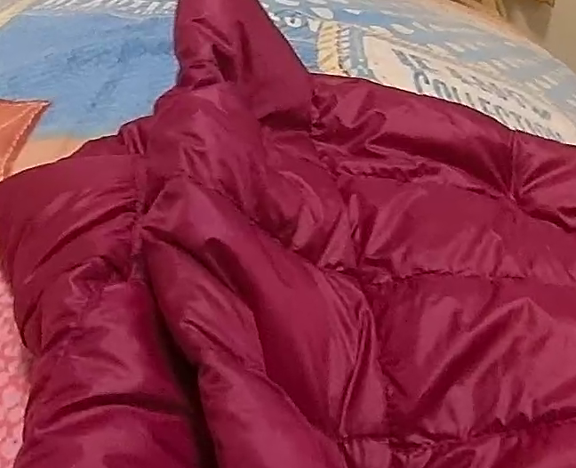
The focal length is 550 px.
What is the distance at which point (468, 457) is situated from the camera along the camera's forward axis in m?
0.121

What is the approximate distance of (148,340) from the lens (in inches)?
4.35

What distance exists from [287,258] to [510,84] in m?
0.578

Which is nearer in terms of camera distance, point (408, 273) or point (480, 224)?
point (408, 273)

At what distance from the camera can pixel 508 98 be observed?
53.9 centimetres

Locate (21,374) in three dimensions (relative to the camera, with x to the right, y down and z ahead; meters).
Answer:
(-0.071, 0.036, 0.131)

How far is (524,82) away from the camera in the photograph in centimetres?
66.2

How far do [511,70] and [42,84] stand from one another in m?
0.620

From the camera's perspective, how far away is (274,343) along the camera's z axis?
0.116 metres

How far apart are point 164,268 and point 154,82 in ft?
0.771

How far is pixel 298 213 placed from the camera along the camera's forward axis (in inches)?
6.46

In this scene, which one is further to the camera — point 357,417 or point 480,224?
point 480,224

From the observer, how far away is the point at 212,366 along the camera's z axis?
10.1 cm

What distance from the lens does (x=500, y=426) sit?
129 mm

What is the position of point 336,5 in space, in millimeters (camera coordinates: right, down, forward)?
(79, -310, 694)

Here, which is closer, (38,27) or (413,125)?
(413,125)

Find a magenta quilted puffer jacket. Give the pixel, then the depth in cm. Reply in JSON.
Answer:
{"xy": [458, 354], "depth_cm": 14.0}

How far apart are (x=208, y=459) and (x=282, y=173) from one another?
99 millimetres
